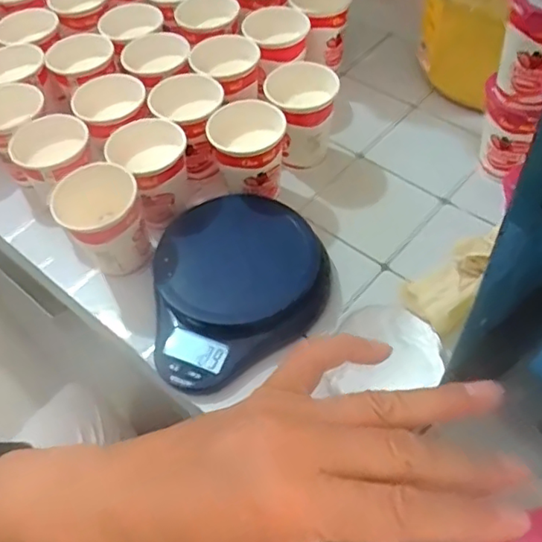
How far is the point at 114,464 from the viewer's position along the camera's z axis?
0.243 metres

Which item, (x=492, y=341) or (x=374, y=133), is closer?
(x=492, y=341)

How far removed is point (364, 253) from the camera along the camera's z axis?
0.527 meters

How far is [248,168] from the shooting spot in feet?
1.646

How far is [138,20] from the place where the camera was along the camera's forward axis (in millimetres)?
622

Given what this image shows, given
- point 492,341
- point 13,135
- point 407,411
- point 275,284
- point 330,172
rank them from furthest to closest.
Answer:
1. point 330,172
2. point 13,135
3. point 275,284
4. point 492,341
5. point 407,411

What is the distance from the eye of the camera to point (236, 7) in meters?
0.614

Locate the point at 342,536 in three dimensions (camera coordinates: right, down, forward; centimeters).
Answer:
(2.5, 9.4, 20.5)

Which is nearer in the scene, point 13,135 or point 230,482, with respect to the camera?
point 230,482

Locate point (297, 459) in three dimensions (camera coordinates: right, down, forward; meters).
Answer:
(0.010, 0.069, 0.213)

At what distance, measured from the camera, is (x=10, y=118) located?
547 millimetres

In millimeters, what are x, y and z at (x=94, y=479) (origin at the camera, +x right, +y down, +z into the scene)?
(-72, 85, 238)

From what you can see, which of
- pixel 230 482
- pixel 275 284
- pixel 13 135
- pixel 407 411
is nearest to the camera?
pixel 230 482

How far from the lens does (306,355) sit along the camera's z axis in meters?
0.259

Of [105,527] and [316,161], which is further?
[316,161]

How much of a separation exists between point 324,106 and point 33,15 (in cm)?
35.5

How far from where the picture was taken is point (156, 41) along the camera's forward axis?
595 millimetres

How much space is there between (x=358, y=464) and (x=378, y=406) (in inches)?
1.17

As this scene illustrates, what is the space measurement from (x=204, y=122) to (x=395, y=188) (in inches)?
7.68

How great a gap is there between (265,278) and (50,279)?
20.4 cm

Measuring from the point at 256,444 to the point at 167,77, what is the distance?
42.9cm

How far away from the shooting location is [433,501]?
0.211m
